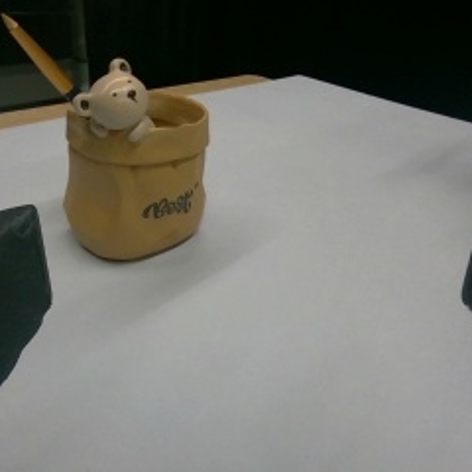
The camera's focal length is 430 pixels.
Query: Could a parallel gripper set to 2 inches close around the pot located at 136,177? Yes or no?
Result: No.
